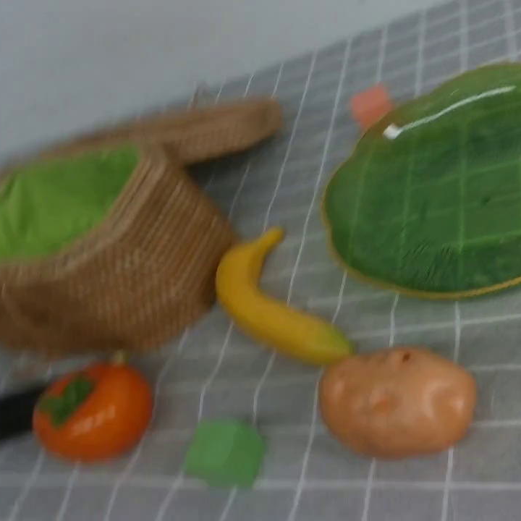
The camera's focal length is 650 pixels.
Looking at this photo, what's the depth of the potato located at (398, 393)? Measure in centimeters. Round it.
36 cm
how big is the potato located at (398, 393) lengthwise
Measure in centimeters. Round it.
9 cm
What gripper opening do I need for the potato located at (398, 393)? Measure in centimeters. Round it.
6 cm
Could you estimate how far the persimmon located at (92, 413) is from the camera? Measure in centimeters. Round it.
46 cm
